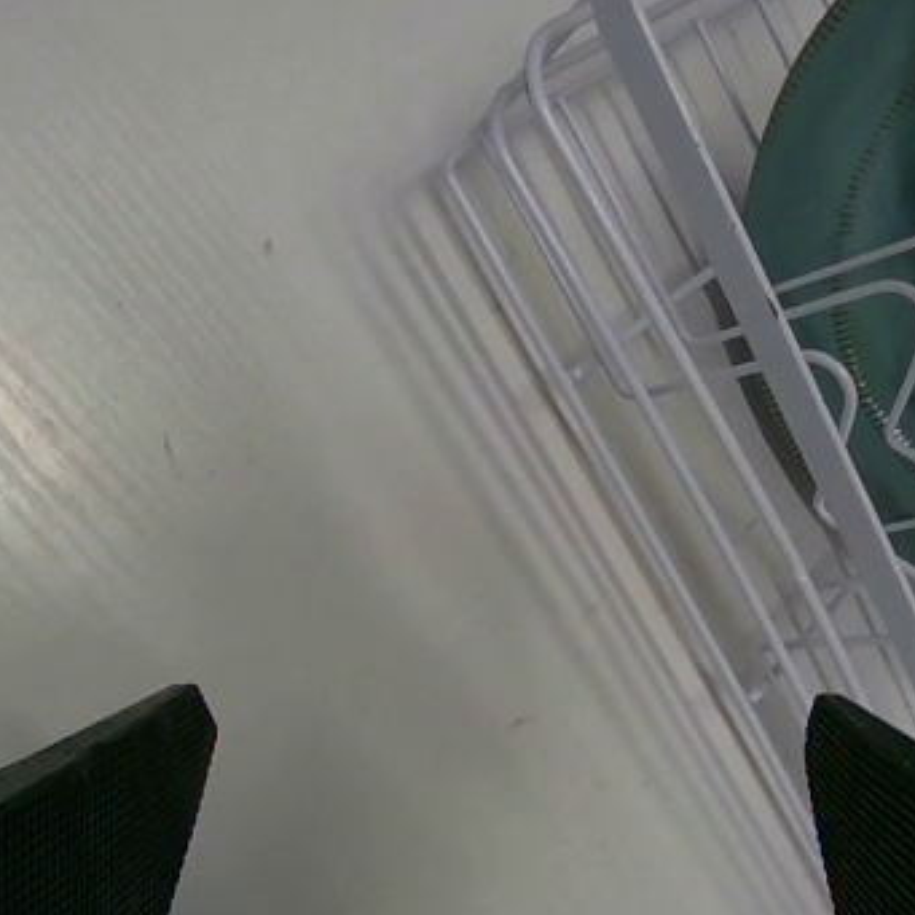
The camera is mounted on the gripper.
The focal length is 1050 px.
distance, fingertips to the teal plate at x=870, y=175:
0.20m
